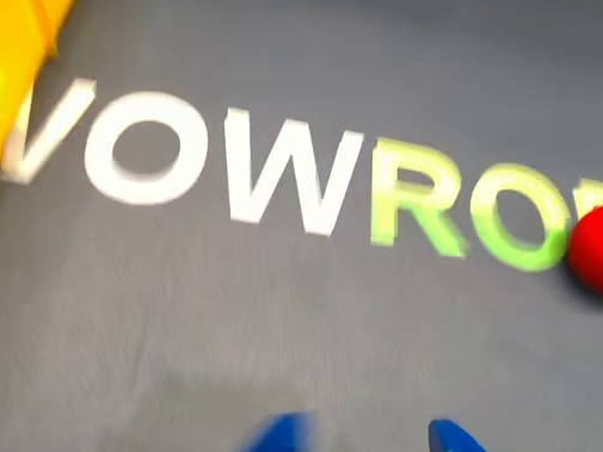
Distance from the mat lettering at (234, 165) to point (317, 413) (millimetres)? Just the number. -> 94
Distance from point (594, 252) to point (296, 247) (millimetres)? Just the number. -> 111
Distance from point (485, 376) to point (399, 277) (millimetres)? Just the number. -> 44
